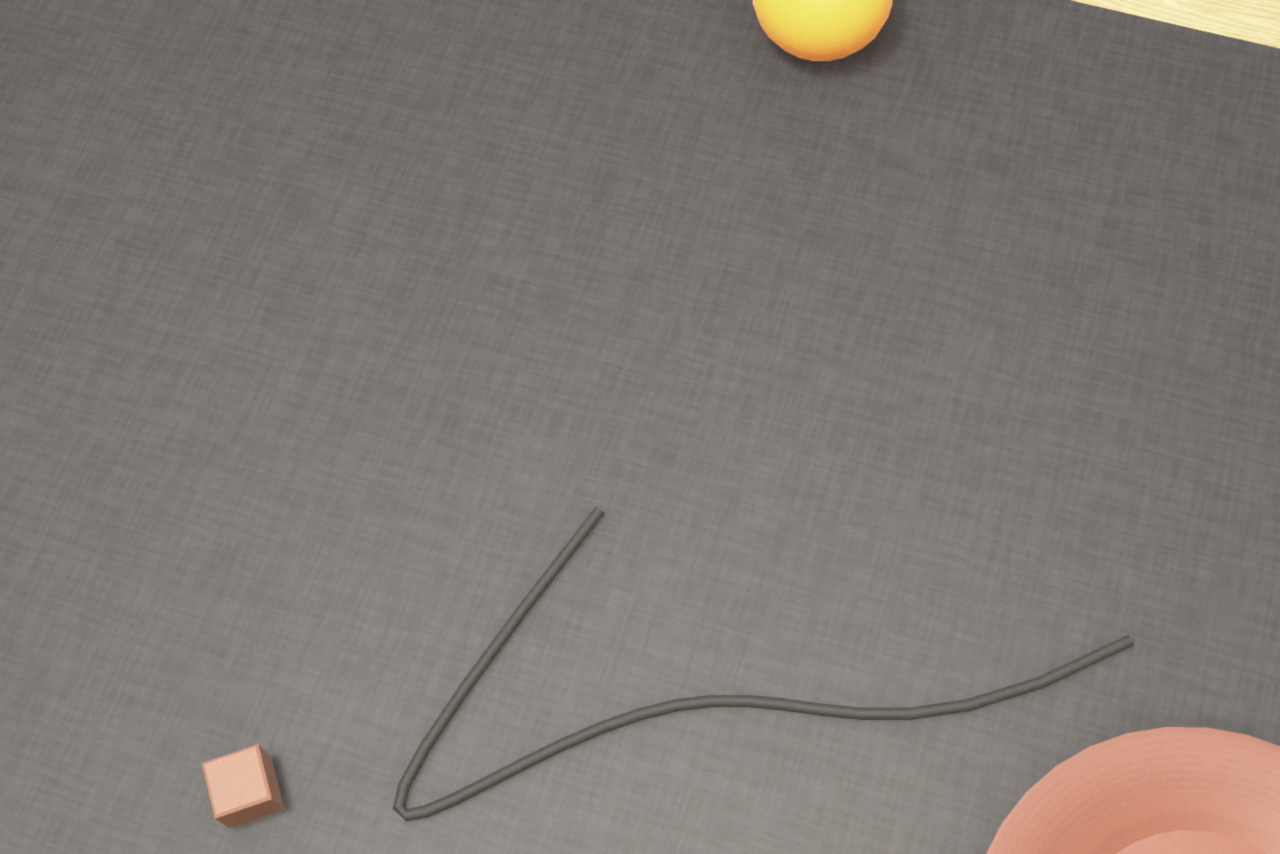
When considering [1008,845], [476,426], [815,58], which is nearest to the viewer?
[1008,845]

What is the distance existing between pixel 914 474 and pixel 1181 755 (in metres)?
0.189

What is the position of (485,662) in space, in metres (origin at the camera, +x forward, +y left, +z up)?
(0.831, 0.077, -0.117)

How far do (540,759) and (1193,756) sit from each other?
0.311 metres

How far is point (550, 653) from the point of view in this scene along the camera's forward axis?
2.746 ft

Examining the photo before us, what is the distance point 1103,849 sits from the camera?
78.3 centimetres

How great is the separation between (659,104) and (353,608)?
33.9cm

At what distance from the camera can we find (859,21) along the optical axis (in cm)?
92.2

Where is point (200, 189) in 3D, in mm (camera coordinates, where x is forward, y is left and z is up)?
(954, 251, 135)

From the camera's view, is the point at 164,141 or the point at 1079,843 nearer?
the point at 1079,843

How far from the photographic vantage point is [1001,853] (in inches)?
30.54

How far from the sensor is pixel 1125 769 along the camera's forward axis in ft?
2.593

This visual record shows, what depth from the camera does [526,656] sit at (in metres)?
0.837

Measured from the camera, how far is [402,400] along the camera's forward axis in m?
0.896

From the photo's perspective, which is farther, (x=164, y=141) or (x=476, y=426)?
(x=164, y=141)

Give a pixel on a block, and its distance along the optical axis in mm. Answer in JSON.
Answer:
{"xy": [242, 786], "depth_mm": 789}

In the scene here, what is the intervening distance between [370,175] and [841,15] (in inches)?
10.98

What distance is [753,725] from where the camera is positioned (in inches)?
32.22
